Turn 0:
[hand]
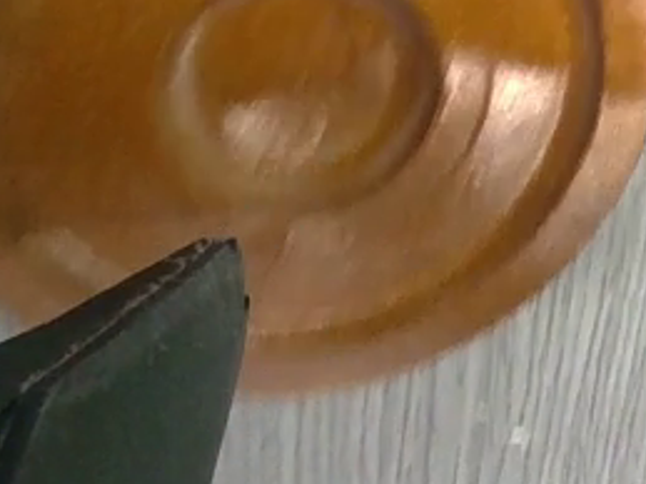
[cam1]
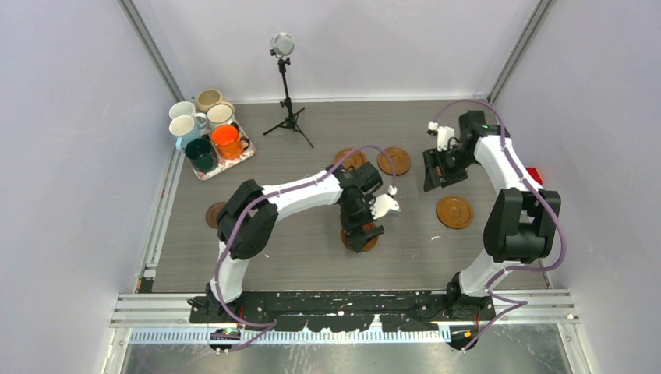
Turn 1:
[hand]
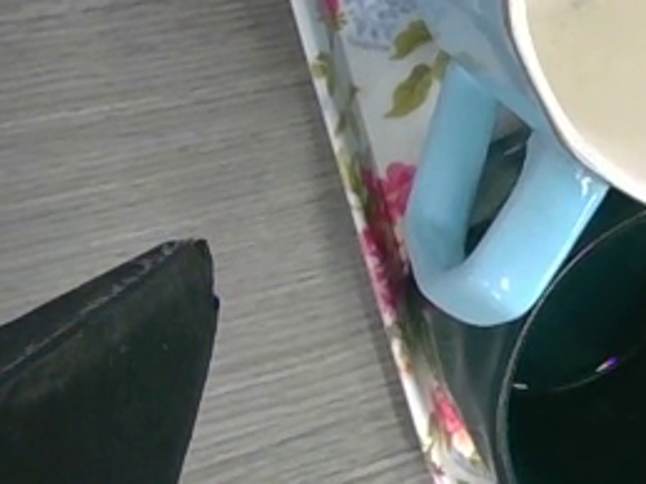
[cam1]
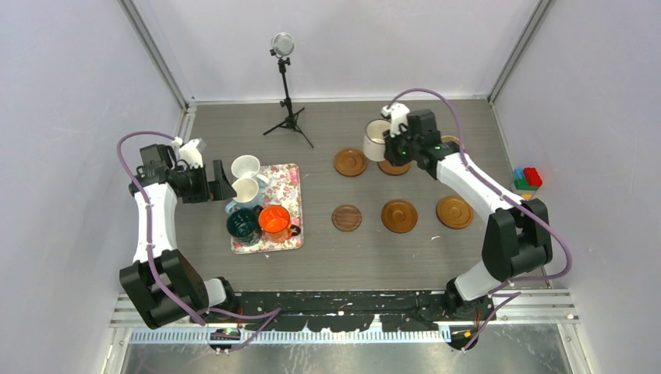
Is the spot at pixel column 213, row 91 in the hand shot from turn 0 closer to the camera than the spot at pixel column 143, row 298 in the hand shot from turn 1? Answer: no
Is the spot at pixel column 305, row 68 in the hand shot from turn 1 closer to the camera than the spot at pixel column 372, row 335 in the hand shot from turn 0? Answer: no
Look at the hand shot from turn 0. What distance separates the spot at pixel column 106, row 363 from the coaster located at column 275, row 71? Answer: 0.061 meters
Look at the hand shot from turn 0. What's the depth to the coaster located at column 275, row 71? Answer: 0.158 meters
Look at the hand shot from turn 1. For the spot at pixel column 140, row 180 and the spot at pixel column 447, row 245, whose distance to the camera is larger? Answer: the spot at pixel column 140, row 180
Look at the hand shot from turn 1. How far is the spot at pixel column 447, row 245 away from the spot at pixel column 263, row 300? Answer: 0.097 meters
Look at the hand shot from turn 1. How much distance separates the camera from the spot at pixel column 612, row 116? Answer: 0.202 meters
